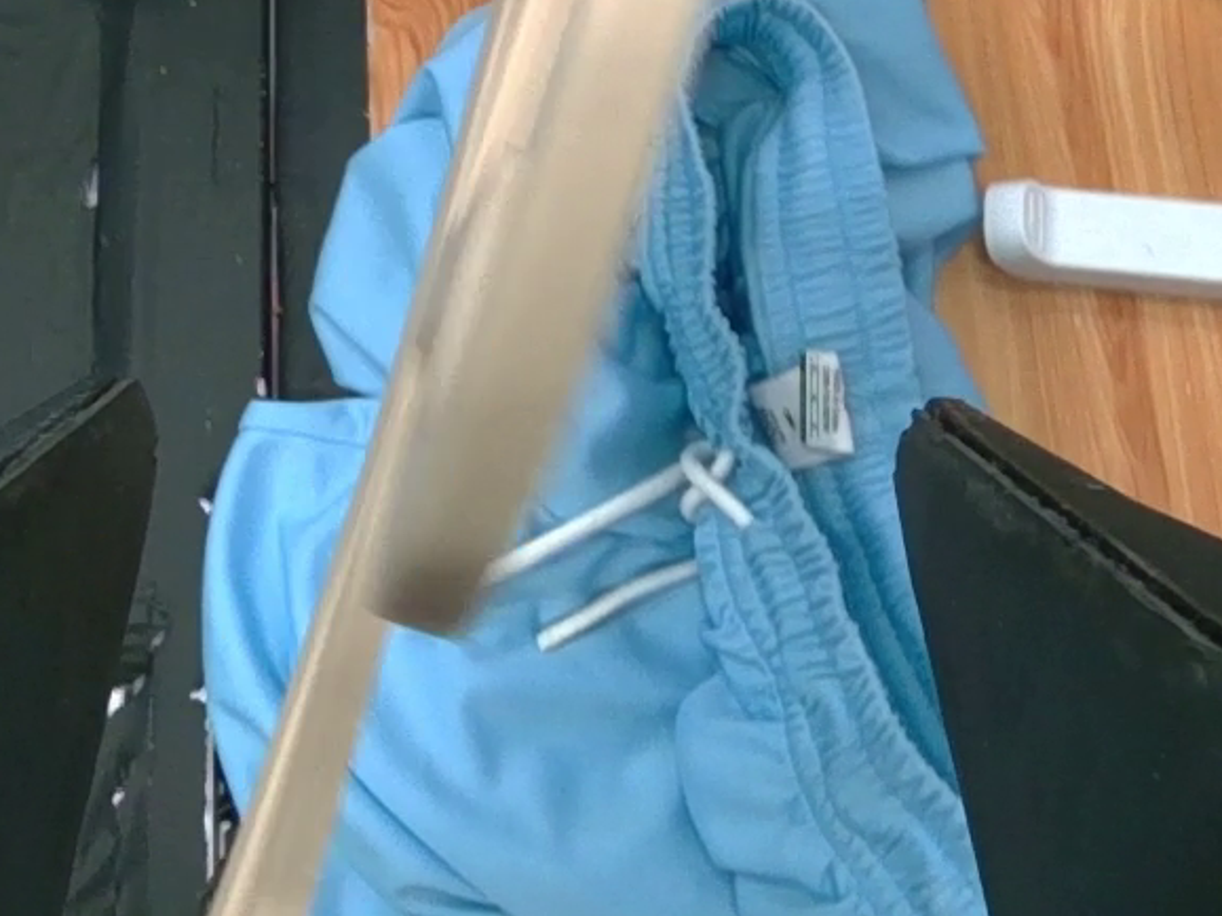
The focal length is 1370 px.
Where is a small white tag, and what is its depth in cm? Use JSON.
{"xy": [798, 399], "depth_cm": 42.5}
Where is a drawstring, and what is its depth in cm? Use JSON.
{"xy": [695, 473], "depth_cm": 42.7}
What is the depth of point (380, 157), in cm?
47.1
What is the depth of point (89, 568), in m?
0.128
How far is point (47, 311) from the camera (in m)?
0.485
